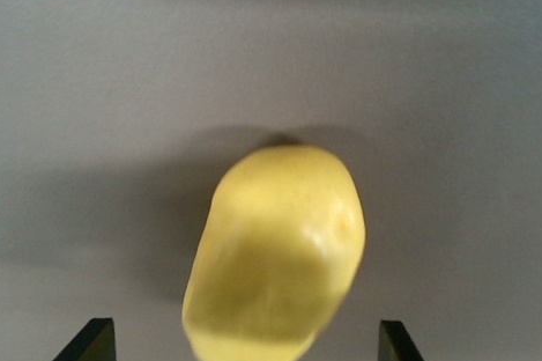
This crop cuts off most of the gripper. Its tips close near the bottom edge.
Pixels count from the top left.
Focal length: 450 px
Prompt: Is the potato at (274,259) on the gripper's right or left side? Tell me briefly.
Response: Right, I think.

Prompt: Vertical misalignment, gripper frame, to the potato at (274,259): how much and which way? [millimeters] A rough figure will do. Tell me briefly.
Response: Moving 40 mm up aligns it.

